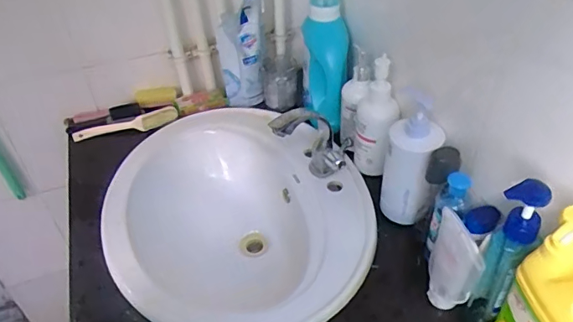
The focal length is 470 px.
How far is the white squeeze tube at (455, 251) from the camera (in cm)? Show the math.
Endpoints: (459, 217), (434, 306)
True size ~ 12.3 cm
Size in the image = sqrt((459 - 434)**2 + (306 - 217)**2) = 92 px
Distance from the camera = focal length * true size / size in the image = 470 * 12.3 / 92 = 62.8 cm
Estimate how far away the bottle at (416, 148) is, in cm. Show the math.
Endpoints: (422, 92), (403, 225)
True size ~ 20.6 cm
Size in the image = sqrt((422 - 403)**2 + (225 - 92)**2) = 134 px
Distance from the camera = focal length * true size / size in the image = 470 * 20.6 / 134 = 72.3 cm
